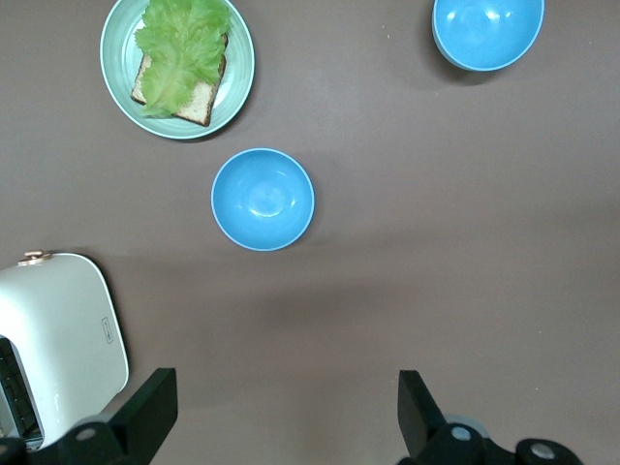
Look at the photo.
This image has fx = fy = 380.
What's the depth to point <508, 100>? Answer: 20.1 inches
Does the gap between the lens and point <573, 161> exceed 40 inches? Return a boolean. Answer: false
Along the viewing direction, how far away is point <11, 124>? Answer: 20.7 inches
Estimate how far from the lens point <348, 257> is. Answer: 21.8 inches
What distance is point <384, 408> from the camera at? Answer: 23.4 inches
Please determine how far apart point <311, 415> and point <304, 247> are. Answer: 10.9 inches
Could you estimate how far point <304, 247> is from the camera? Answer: 21.8 inches
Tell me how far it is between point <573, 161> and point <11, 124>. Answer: 31.3 inches
